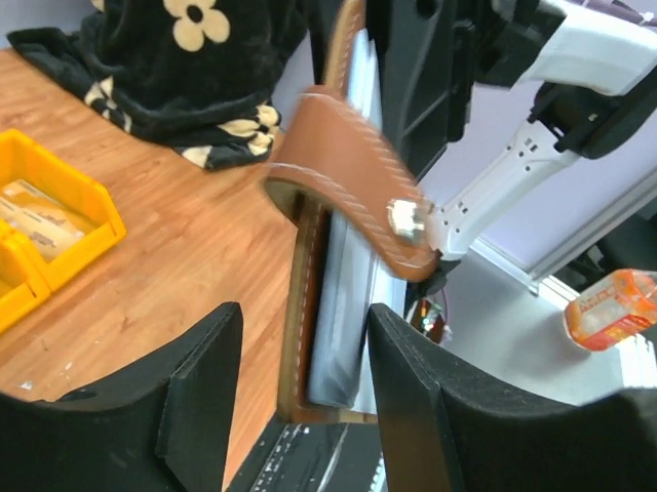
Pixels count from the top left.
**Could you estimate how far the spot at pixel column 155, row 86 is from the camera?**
685 mm.

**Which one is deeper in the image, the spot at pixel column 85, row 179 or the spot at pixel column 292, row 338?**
The spot at pixel column 85, row 179.

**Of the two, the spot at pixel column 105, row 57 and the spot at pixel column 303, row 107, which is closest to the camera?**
The spot at pixel column 303, row 107.

